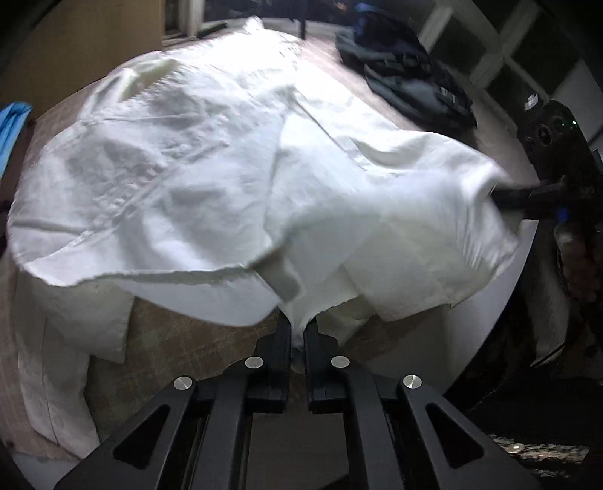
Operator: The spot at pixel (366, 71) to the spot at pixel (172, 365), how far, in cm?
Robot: About 45.7 centimetres.
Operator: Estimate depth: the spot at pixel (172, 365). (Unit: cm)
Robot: Estimated at 10.5 centimetres.
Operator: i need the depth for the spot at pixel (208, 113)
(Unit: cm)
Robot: The depth is 16.1 centimetres.
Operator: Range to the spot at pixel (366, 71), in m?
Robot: That's 0.291 metres.
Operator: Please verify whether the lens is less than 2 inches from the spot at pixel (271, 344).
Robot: Nope
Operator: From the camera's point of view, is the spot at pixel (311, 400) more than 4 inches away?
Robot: Nope
